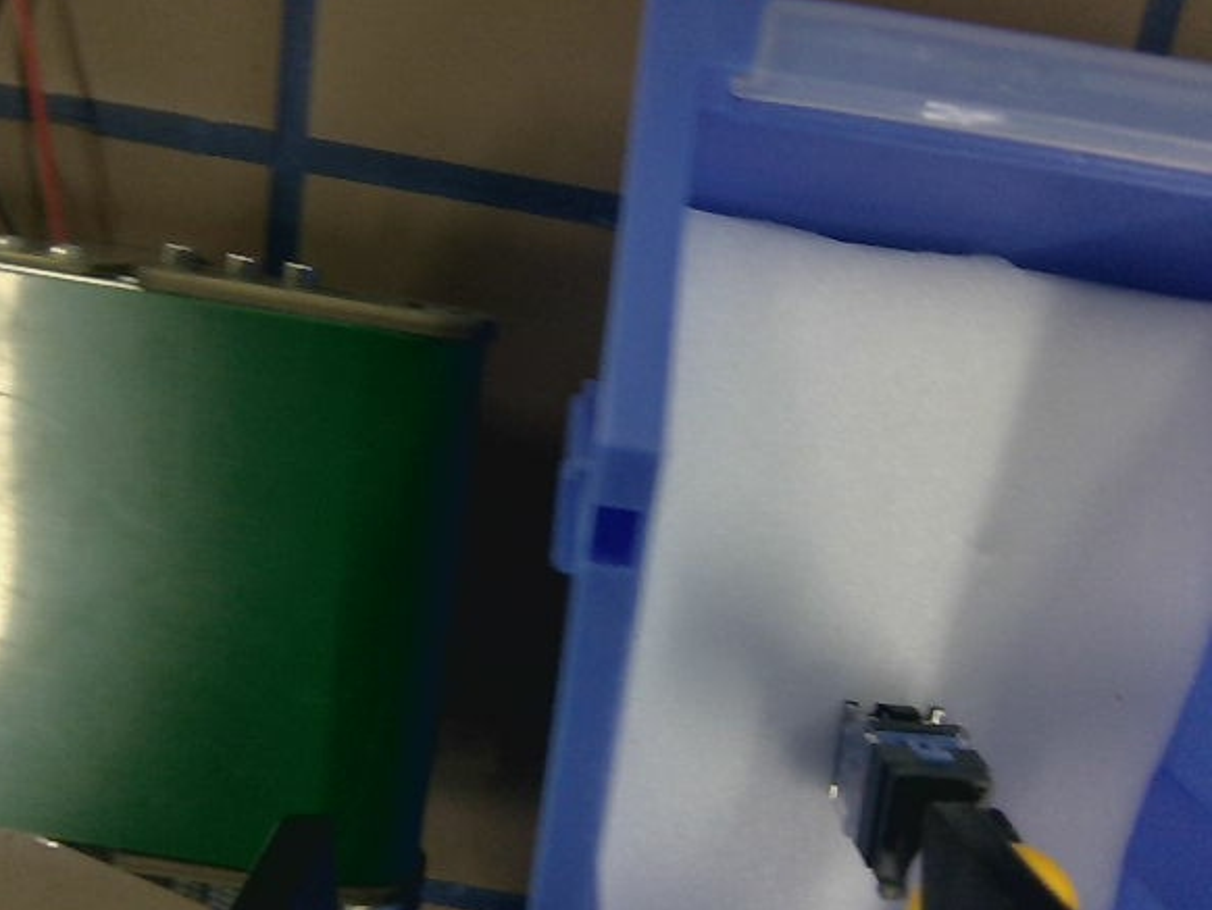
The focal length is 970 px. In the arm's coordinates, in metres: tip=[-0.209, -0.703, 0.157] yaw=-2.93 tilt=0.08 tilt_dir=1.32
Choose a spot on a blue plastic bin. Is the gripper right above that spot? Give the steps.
Blue plastic bin: pixel (844, 121)
Going straight down, the gripper lands at: (618, 784)
Gap right in the image ~ 0.053 m
Gap up in the image ~ 0.124 m
Image right, in the arm's axes = (cos(yaw), sin(yaw)) = (cos(-2.93), sin(-2.93)) = (-0.978, -0.210)
Image up, in the arm's axes = (-sin(yaw), cos(yaw)) = (0.210, -0.978)
Move = gap right * image right + gap up * image up = 0.053 * (-0.978, -0.210) + 0.124 * (0.210, -0.978) = (-0.026, -0.132) m
Goal = tip + move = (-0.209, -0.703) + (-0.026, -0.132) = (-0.235, -0.835) m
Distance to move = sqrt((-0.026)**2 + (-0.132)**2) = 0.135 m
Lined up (within 0.02 m)? 0.135 >= 0.02, so no
